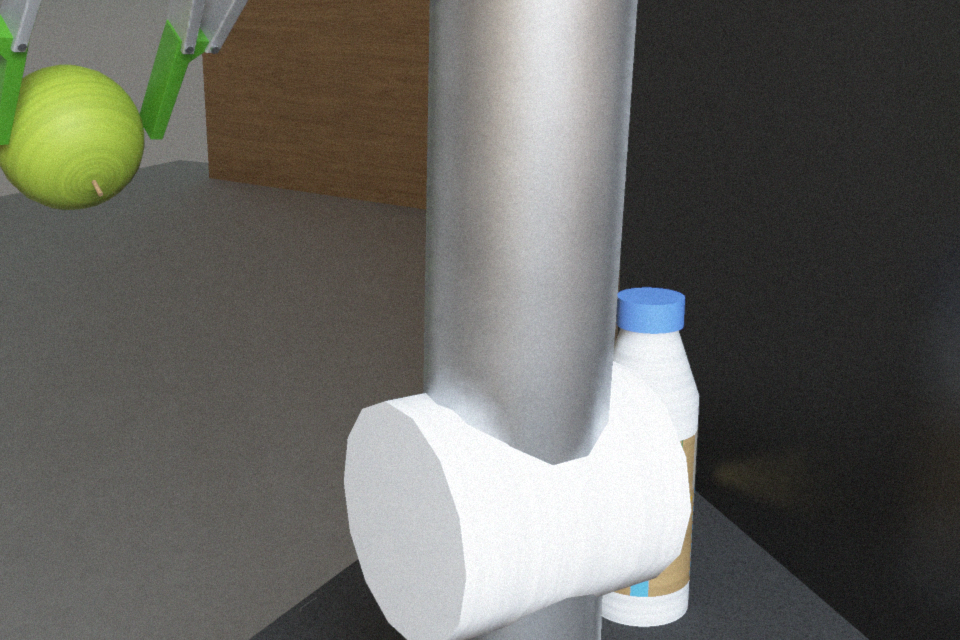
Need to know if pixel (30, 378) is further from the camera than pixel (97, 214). Nope.
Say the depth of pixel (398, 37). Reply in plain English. I'd say 5.43 meters.
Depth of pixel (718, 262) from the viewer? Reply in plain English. It's 0.68 meters away.
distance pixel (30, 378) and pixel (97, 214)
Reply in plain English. It comes to 2.23 meters.
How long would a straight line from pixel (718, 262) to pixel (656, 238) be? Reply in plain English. Approximately 0.08 meters.
